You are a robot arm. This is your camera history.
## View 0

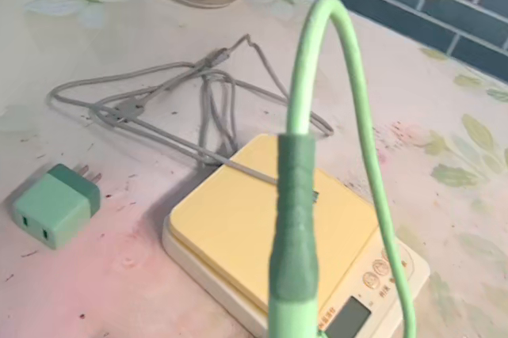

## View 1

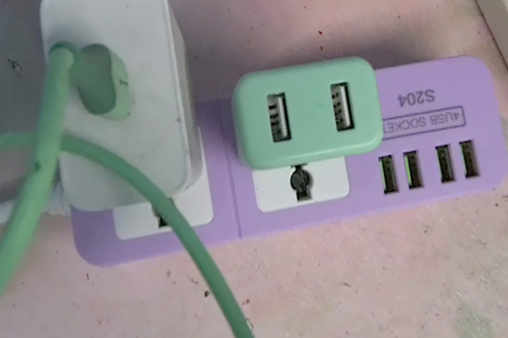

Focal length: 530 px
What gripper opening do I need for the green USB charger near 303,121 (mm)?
26

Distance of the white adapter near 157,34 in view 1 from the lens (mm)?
132

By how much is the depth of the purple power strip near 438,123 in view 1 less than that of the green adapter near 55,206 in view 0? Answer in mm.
176

